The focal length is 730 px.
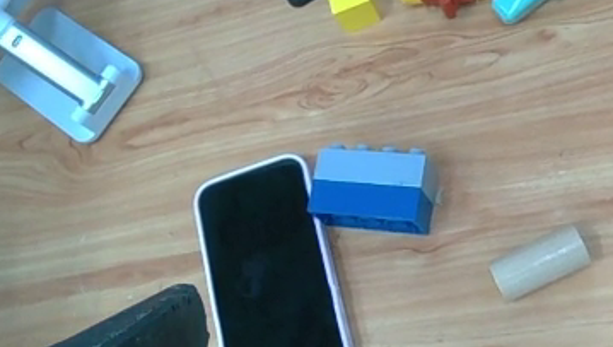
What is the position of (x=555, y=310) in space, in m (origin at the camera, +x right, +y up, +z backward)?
(0.134, -0.073, -0.376)

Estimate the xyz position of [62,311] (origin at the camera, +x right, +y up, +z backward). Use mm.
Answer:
(-152, -89, -496)

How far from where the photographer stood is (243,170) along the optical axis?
1.525 ft

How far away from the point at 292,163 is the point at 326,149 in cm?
3.6

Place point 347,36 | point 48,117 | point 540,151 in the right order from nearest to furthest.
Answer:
point 540,151 < point 347,36 < point 48,117

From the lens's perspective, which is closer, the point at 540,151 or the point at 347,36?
the point at 540,151

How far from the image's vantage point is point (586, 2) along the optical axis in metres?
0.428

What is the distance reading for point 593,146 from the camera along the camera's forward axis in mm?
397

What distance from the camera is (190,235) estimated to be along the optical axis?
478mm

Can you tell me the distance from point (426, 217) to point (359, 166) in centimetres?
4.7

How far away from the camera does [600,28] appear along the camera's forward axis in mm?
419

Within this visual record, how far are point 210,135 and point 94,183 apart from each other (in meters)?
0.087

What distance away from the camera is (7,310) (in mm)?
512

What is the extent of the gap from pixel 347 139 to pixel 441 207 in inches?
3.01

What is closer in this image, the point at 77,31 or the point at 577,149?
the point at 577,149

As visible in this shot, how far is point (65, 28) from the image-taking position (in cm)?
56.5

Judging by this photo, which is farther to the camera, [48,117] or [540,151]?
[48,117]

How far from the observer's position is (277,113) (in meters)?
0.484

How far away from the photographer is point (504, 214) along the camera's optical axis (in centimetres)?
40.4

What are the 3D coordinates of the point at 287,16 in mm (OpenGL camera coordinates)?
(-10, 104, -506)

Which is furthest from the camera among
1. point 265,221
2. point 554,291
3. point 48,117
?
point 48,117

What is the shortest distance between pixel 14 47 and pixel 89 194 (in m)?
0.102

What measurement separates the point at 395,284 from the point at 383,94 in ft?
0.395
